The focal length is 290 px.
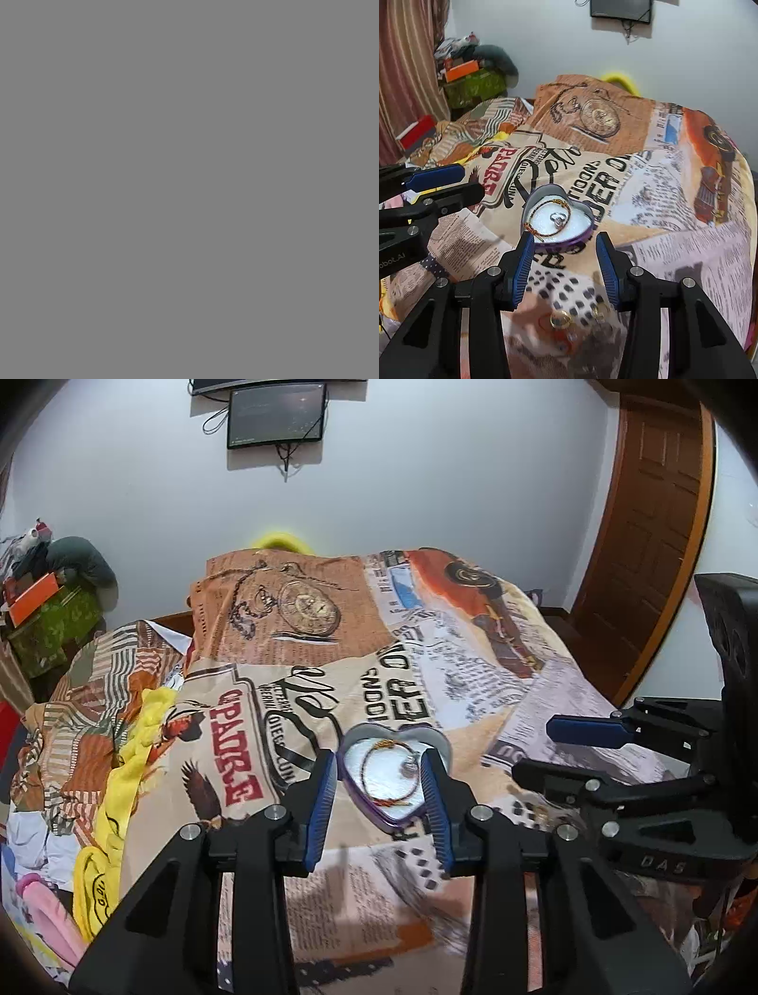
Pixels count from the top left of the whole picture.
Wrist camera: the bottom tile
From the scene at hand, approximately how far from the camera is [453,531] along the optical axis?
4.478 ft

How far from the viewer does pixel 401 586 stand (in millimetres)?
695

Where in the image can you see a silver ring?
[407, 765]

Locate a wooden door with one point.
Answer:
(653,520)

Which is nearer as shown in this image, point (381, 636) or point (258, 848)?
point (258, 848)

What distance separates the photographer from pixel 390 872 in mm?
196

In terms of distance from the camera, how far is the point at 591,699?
0.363 m

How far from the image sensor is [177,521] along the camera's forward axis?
36.28 inches

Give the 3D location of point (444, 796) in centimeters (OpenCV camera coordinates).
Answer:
(2.1, 3.6, 8.7)

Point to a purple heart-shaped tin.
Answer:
(438, 746)

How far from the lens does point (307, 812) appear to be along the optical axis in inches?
3.19

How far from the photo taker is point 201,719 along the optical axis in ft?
0.884

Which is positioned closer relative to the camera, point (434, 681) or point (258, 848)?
point (258, 848)

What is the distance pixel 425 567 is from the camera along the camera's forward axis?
2.352 feet

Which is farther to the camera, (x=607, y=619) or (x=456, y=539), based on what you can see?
(x=607, y=619)

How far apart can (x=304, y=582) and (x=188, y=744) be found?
42.6 cm

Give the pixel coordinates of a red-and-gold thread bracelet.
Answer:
[363,774]

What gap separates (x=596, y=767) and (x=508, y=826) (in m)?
0.290

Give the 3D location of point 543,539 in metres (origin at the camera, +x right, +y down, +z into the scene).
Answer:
(1.063, -0.943, 1.508)

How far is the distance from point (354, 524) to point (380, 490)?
8.11 inches

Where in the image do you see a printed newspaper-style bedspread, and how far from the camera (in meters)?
[331,672], 0.414 meters

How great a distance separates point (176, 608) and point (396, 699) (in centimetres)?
142.0
